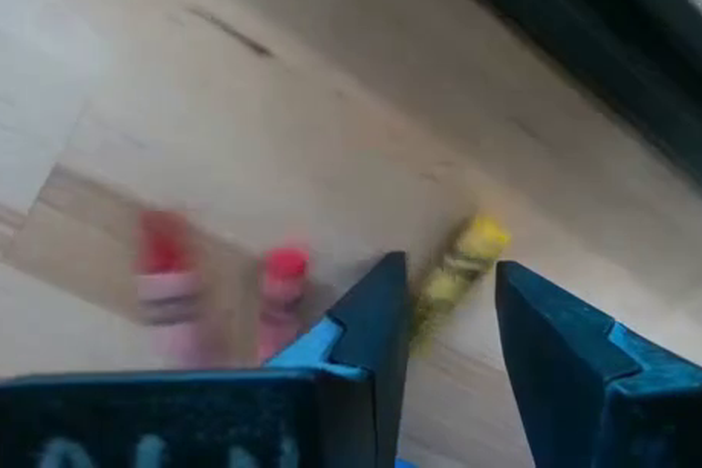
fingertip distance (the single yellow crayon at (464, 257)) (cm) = 0.4
